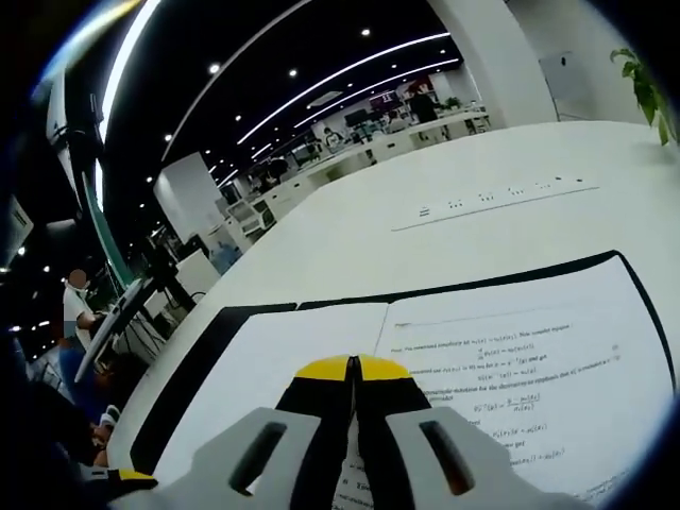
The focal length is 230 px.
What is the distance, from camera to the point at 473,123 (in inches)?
128.38

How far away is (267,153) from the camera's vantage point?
521.6 centimetres

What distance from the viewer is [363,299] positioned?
19.0 centimetres

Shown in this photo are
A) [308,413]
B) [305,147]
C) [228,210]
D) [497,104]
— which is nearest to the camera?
[308,413]

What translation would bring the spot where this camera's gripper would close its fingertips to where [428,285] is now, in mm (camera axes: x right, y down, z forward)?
(58, -42, 40)

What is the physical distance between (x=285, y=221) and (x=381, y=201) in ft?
1.206

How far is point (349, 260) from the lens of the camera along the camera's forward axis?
0.261 m

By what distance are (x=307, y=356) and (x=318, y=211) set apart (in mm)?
438

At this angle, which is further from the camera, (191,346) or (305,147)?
(305,147)

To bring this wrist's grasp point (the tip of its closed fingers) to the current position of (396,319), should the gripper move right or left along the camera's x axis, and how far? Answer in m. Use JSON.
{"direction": "right", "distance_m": 0.027}

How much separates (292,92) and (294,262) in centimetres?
531.7

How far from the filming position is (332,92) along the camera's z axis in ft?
15.198

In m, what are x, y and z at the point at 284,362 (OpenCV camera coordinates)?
(-0.051, 0.080, 0.158)

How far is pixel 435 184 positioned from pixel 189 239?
4.648 m

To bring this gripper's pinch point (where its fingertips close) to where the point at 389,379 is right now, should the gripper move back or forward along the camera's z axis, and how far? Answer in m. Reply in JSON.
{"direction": "back", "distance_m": 0.043}

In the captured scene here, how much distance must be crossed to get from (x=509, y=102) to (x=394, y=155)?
143.0cm

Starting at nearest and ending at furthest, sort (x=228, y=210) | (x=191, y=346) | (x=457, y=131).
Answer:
(x=191, y=346), (x=228, y=210), (x=457, y=131)

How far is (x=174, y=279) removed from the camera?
1.392 ft

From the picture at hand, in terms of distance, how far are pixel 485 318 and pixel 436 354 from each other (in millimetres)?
35

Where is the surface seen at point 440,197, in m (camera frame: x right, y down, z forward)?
(0.131, -0.091, 0.295)

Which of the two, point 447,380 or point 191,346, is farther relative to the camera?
point 191,346

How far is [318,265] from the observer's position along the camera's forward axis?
0.956ft

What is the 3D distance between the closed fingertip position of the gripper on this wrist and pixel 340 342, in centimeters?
2.6

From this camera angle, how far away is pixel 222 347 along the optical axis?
0.224 meters

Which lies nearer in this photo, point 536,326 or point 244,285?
point 536,326

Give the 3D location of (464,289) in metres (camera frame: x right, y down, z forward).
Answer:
(0.082, 0.021, 0.142)

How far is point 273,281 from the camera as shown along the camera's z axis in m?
0.317
